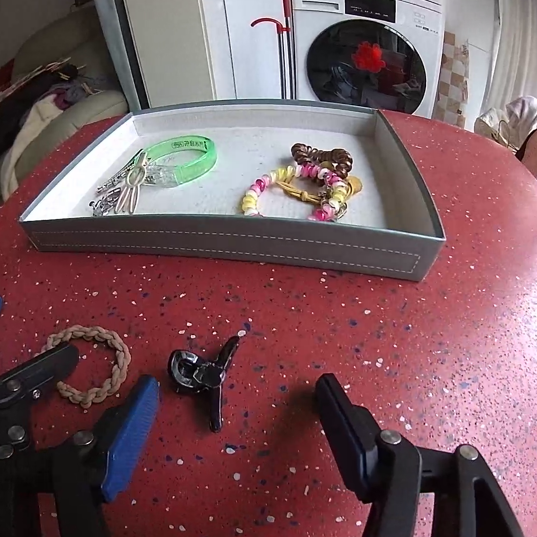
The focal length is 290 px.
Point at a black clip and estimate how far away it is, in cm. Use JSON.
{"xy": [194, 374], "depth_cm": 11.8}
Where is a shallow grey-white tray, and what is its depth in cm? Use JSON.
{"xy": [389, 233], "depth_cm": 12.6}
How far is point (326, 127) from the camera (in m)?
0.261
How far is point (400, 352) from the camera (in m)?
0.129
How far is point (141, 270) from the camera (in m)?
0.177
